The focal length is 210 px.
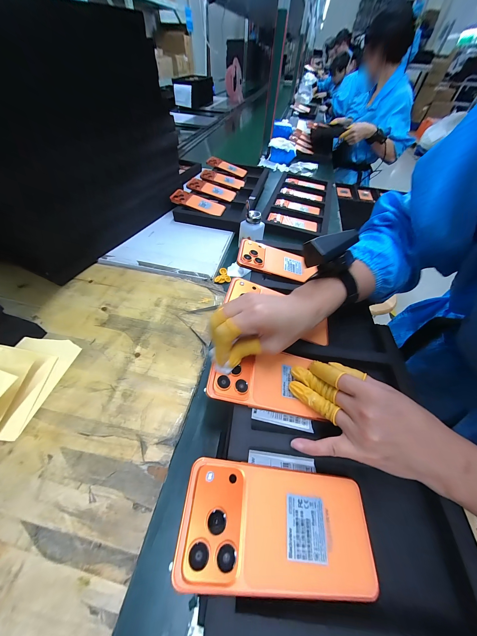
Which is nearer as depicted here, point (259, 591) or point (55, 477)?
point (259, 591)

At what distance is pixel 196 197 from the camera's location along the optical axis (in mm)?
714

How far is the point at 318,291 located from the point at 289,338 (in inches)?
3.09

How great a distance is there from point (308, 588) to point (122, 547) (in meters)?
0.220

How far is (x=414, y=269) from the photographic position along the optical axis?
0.274 meters

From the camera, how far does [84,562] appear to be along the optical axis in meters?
0.237

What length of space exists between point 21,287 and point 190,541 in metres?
0.609

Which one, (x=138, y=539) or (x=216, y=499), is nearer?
(x=216, y=499)

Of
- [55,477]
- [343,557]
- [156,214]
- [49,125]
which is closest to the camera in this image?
[343,557]

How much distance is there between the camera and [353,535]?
0.182 meters

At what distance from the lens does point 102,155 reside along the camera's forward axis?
0.458m

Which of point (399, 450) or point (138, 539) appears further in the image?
point (138, 539)

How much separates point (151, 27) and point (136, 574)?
10.129 feet

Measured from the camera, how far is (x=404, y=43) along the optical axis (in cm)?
102.2

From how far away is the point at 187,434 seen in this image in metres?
0.322

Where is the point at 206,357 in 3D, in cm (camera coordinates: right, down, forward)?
(-6.1, 7.6, 40.3)

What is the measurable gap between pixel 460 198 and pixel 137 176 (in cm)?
64.6

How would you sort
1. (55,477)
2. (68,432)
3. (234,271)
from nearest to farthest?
(55,477) < (68,432) < (234,271)

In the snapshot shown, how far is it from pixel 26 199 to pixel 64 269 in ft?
0.511

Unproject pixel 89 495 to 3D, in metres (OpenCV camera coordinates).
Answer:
(-0.193, 0.230, 0.272)

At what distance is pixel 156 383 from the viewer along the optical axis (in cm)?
36.5

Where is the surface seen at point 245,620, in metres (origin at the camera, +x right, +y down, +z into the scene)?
(0.005, 0.209, 0.145)

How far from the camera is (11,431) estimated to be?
0.306m
